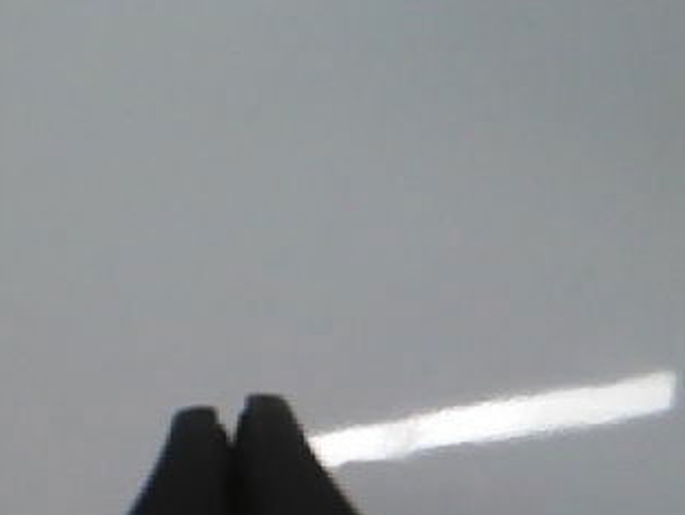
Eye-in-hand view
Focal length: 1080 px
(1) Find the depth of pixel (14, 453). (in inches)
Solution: 11.3 inches
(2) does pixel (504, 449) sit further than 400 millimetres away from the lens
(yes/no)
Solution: no
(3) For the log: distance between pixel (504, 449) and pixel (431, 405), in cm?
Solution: 2.0 centimetres
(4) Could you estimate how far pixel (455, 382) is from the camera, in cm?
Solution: 28.3 centimetres
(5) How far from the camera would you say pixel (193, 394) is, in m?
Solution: 0.286 metres
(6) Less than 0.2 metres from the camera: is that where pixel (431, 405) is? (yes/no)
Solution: no
